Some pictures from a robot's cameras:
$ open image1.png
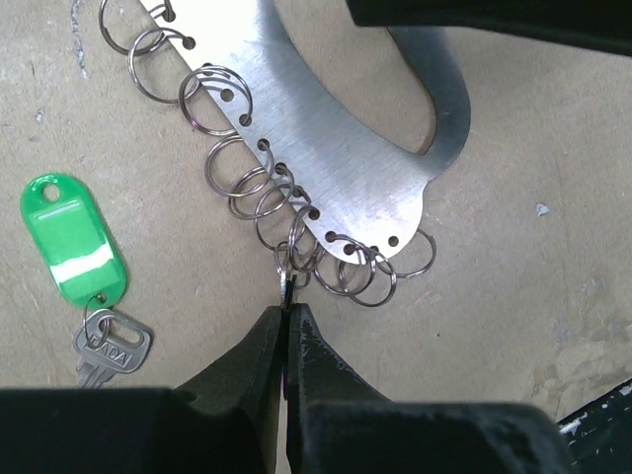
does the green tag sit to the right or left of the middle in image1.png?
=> Left
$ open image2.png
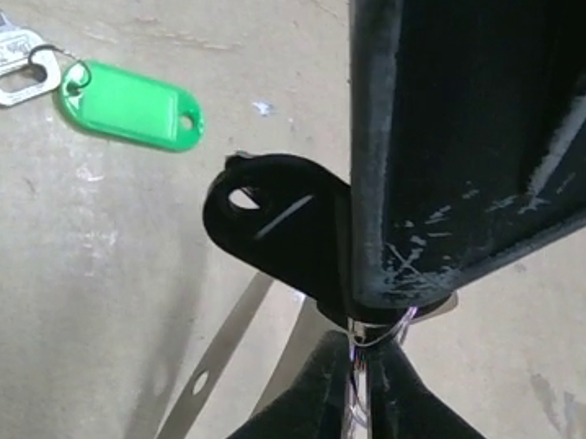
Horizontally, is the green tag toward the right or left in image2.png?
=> Left
